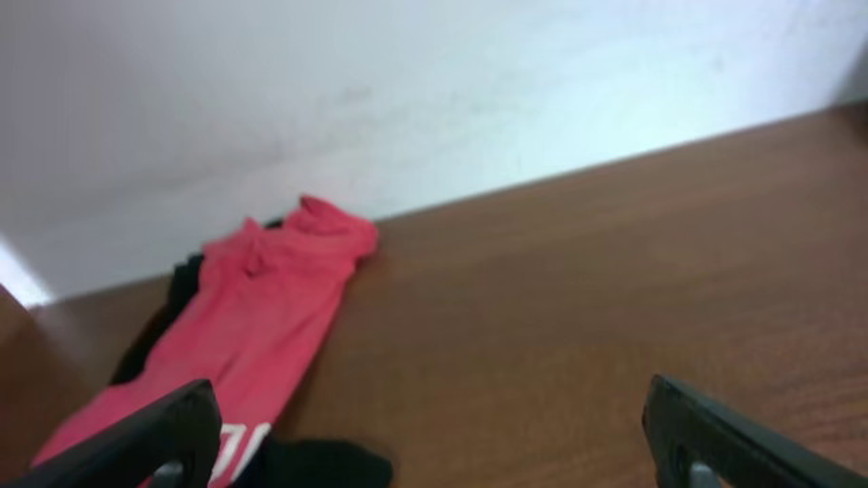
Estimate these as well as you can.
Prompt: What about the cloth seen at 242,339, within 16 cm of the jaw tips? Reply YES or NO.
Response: NO

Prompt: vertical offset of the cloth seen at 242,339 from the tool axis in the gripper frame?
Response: down by 19.0 cm

